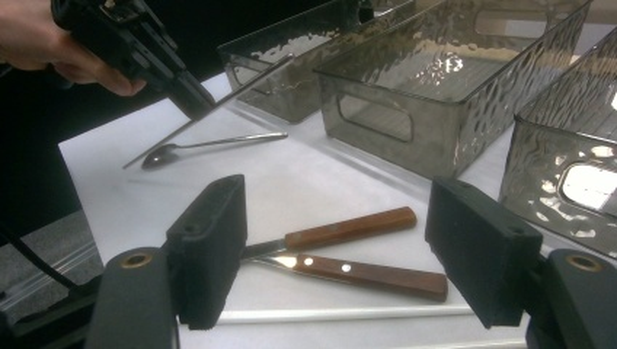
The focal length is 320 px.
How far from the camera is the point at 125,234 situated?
0.290 meters

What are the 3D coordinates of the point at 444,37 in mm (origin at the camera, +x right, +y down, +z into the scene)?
(192, -193, 442)

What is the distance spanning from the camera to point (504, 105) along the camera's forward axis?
270 mm

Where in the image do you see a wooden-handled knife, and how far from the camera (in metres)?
[349, 227], 0.234 metres

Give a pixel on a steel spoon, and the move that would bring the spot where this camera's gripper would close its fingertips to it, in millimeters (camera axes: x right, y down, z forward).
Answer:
[211, 143], offset (-126, -45, 273)

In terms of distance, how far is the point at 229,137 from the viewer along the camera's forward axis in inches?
15.61

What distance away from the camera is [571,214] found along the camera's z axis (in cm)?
19.2

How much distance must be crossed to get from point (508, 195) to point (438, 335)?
0.111 m

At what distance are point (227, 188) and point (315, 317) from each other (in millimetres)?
140

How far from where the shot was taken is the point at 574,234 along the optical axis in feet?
0.645

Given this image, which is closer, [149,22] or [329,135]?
[149,22]

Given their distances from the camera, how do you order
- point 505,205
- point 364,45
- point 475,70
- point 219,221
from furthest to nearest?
point 475,70
point 364,45
point 505,205
point 219,221

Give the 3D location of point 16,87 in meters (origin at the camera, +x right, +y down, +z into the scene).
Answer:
(-0.924, -0.275, 0.998)

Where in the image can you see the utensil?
(253,82)

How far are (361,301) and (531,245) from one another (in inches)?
5.74

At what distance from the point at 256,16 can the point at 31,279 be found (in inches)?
49.14

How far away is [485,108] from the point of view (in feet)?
0.799

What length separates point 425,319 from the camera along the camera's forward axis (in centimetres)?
18.3

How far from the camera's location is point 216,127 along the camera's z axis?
1.387 ft

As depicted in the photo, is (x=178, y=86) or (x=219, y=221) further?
(x=178, y=86)
